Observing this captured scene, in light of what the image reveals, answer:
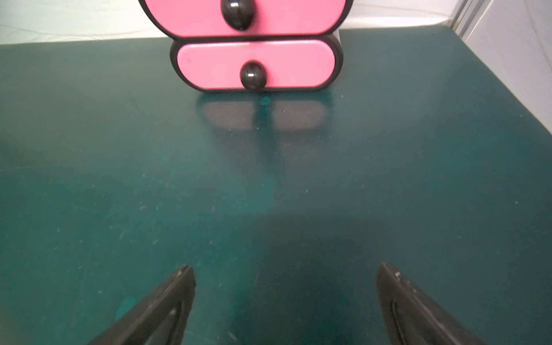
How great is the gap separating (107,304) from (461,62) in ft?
1.597

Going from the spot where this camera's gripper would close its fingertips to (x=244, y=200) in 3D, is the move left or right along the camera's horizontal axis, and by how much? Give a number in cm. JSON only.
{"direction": "left", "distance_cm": 3.2}

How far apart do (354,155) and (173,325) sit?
0.188 meters

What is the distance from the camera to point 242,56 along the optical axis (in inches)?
8.48

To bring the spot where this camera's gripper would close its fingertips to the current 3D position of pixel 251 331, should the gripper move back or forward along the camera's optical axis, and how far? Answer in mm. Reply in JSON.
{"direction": "forward", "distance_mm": 34}

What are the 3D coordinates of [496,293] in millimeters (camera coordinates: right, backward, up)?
(151, -134, -81)

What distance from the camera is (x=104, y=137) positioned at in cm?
23.5

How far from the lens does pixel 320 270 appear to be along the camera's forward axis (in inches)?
5.77

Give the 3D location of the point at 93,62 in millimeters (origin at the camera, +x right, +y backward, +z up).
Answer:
(-325, -336, 173)

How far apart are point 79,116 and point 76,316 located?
9.34 inches

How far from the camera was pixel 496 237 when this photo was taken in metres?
0.154

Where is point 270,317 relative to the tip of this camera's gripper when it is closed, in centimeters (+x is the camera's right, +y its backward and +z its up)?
(-0.6, -3.7, -4.4)

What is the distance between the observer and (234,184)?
0.624ft

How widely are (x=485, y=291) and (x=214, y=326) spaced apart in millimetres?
189

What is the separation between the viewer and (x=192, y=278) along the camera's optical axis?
3.92 inches

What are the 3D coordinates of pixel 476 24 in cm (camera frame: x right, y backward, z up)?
(32.2, -31.4, 22.0)

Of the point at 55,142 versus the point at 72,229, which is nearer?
the point at 72,229

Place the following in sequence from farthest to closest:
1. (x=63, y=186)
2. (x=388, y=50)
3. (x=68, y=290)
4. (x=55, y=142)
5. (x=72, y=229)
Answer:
1. (x=388, y=50)
2. (x=55, y=142)
3. (x=63, y=186)
4. (x=72, y=229)
5. (x=68, y=290)

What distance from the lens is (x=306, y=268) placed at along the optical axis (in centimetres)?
14.8

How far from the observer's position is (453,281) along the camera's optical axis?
5.48 inches

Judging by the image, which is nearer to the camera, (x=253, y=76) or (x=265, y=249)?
(x=265, y=249)

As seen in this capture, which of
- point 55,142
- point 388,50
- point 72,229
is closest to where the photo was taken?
point 72,229

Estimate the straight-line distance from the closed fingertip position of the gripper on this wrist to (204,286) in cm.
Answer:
8.1

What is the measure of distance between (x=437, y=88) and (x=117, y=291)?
39.4 centimetres

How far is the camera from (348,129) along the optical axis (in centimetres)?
22.2

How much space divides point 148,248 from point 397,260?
0.200 meters

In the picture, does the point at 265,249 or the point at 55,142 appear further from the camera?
the point at 55,142
